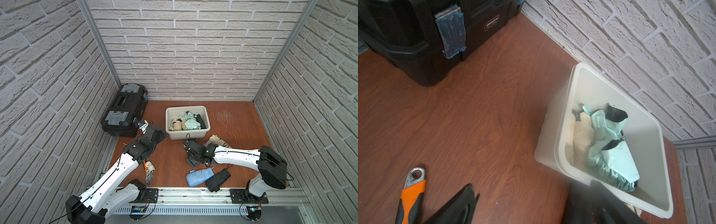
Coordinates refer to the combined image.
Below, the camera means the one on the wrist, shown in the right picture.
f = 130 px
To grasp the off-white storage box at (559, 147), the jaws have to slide right.
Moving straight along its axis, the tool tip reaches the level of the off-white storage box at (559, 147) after 0.08 meters.
